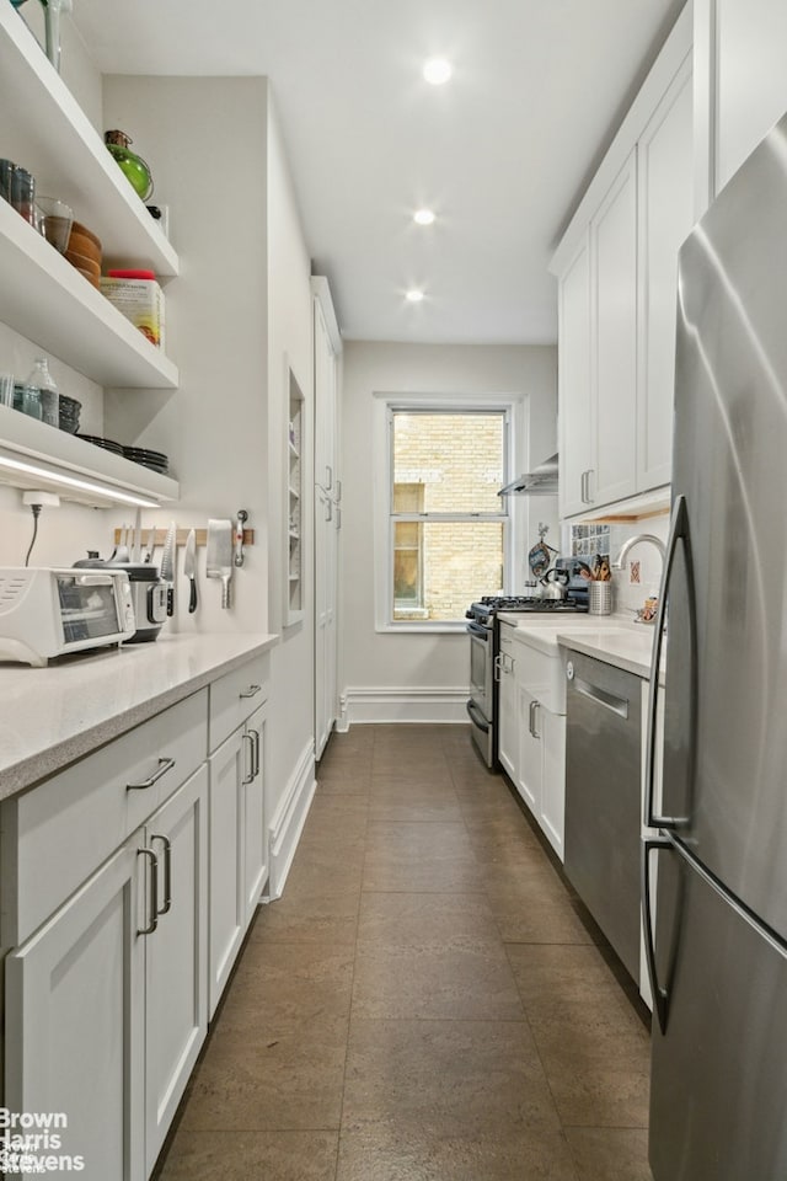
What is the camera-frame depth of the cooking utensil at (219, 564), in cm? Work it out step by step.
Edges: (222, 519), (222, 609)
Real size parallel to the image plane ~ 30.1 cm
Apparent size = 609 - 519 = 90 px
Focal length ~ 630 px
Distance from the camera = focal length * real size / apparent size = 630 * 30.1 / 90 = 210.7 cm
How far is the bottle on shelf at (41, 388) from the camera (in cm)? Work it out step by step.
Edges: (33, 363), (58, 427)
Real size parallel to the image plane ~ 16.0 cm
Apparent size = sqrt((58 - 33)**2 + (427 - 363)**2) = 69 px
Distance from the camera = focal length * real size / apparent size = 630 * 16.0 / 69 = 146.1 cm
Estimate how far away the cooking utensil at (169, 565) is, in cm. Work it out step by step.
Edges: (170, 526), (167, 618)
Real size parallel to the image plane ~ 30.0 cm
Apparent size = sqrt((170 - 167)**2 + (618 - 526)**2) = 92 px
Distance from the camera = focal length * real size / apparent size = 630 * 30.0 / 92 = 205.4 cm
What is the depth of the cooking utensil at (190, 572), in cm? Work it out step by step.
Edges: (188, 532), (192, 614)
Real size parallel to the image plane ~ 28.0 cm
Apparent size = sqrt((192 - 188)**2 + (614 - 532)**2) = 82 px
Distance from the camera = focal length * real size / apparent size = 630 * 28.0 / 82 = 215.1 cm
